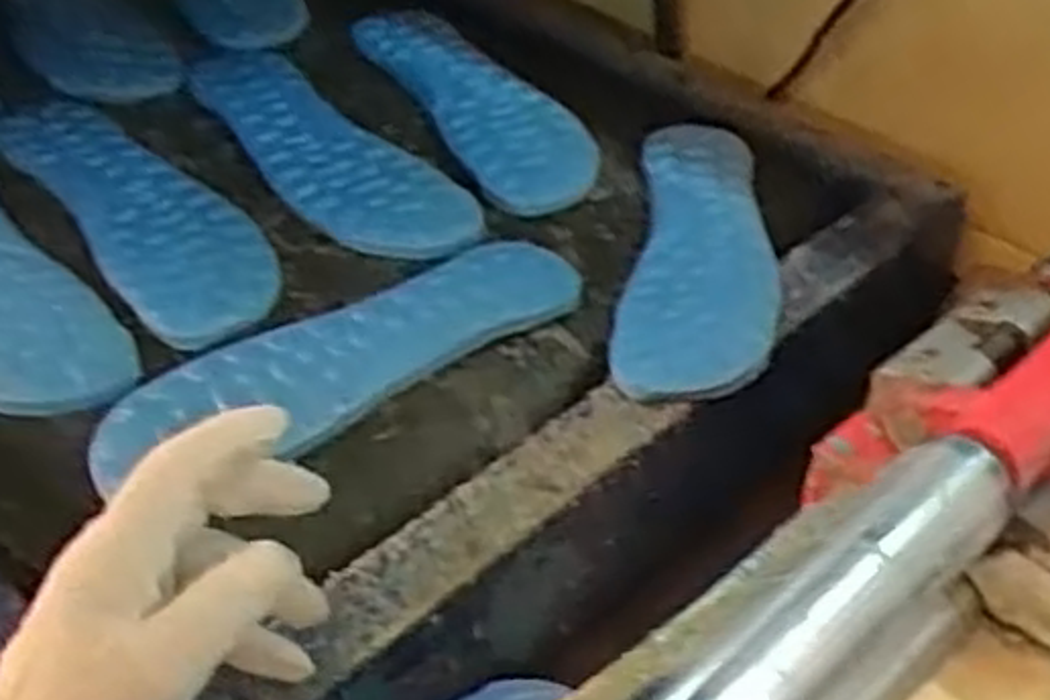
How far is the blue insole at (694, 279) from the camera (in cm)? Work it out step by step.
Edge pixels: (726, 129), (680, 399)
Actual size ≈ 15.2 cm
Size in pixels = √((726 − 680)² + (399 − 129)²) = 274 px
Focal length ≈ 1300 px
Distance = focal length × actual size ÷ size in pixels = 1300 × 15.2 ÷ 274 = 72.1 cm
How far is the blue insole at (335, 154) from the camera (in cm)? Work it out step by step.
Edge pixels: (193, 63), (454, 252)
Actual size ≈ 19.2 cm
Size in pixels = √((454 − 193)² + (252 − 63)²) = 322 px
Distance = focal length × actual size ÷ size in pixels = 1300 × 19.2 ÷ 322 = 77.5 cm
